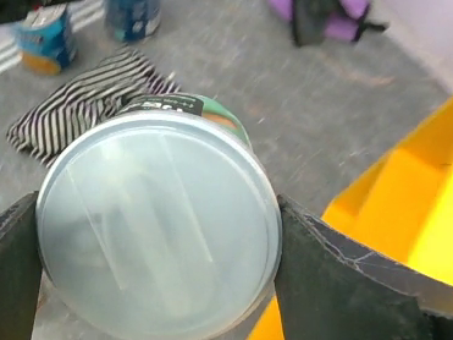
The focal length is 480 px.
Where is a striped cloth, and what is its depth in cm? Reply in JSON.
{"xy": [123, 77], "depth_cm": 65.1}
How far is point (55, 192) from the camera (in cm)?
13.3
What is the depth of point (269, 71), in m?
0.704
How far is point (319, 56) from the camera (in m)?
0.718
